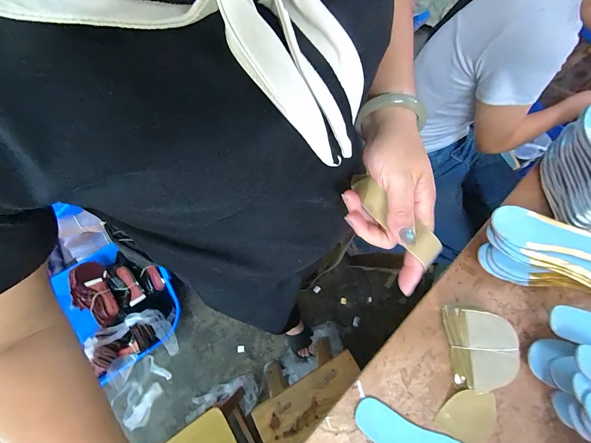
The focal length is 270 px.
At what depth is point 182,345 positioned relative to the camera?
1209 mm

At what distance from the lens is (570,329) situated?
50.3 cm

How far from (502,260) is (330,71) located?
0.591 metres

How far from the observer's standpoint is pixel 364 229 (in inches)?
9.62

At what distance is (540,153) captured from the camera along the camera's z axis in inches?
51.42

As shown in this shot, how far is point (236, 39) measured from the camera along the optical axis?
0.123 m

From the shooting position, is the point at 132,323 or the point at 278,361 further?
the point at 278,361

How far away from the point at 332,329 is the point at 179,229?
1.061 m

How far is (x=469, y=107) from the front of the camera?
1.932 feet

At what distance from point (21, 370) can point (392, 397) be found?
22.13 inches

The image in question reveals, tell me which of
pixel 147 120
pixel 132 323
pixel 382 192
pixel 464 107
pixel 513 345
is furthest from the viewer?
pixel 132 323

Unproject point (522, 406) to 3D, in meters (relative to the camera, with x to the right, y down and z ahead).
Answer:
(0.433, 0.352, 0.506)

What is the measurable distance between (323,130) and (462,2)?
625mm

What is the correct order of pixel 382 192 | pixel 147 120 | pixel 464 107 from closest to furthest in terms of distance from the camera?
pixel 147 120 < pixel 382 192 < pixel 464 107

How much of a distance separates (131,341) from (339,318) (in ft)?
2.890

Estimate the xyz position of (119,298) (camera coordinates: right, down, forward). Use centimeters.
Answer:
(-76.3, 33.4, 115.1)

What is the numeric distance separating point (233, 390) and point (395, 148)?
1234 millimetres

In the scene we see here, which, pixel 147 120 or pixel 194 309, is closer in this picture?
pixel 147 120

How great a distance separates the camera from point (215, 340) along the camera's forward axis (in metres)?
1.232

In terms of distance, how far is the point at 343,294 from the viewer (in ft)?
4.201

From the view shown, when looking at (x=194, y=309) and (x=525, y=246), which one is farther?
(x=194, y=309)

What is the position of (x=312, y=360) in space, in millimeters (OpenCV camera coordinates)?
(70, 584, 1122)

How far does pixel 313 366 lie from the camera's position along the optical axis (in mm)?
1106
